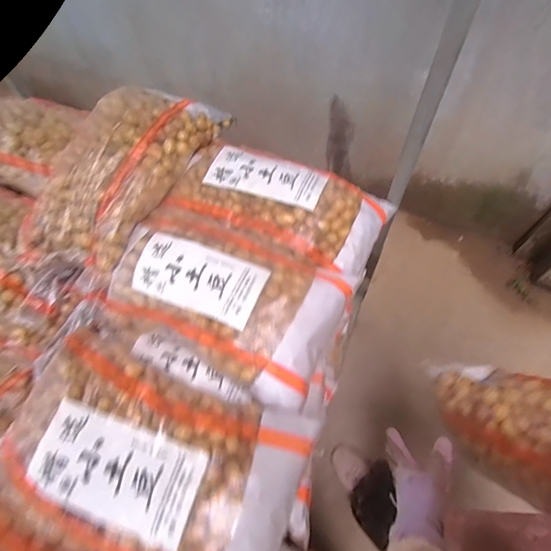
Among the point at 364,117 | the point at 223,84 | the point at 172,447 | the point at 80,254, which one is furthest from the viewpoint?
the point at 223,84

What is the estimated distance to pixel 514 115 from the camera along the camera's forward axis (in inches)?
45.76

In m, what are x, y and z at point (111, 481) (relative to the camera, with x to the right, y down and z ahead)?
(-0.254, 0.321, 0.556)

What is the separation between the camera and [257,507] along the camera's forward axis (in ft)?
1.731

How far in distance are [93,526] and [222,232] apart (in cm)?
56.6

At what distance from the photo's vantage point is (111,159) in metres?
0.842

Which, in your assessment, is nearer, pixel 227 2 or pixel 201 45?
pixel 227 2

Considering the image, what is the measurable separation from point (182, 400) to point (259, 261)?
0.312m

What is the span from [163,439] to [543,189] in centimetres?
143.9

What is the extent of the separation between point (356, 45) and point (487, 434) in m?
1.143

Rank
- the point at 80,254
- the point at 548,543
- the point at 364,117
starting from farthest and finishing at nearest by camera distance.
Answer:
the point at 364,117
the point at 80,254
the point at 548,543

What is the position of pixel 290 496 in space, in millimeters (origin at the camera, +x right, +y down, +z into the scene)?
(23, 353, 573)

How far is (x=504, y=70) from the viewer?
3.513 feet

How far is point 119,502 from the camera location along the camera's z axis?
0.542 meters

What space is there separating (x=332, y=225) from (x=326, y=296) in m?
0.187

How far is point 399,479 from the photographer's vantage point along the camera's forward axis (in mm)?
506

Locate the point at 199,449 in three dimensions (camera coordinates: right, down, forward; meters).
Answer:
(-0.121, 0.276, 0.569)

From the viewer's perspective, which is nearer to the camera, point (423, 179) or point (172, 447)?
point (172, 447)

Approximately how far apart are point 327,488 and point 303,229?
82.0 centimetres

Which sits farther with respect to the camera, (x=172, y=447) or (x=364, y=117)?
(x=364, y=117)

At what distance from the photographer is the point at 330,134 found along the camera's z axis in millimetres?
1459

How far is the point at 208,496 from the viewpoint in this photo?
0.540m

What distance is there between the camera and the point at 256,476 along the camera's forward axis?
21.67 inches
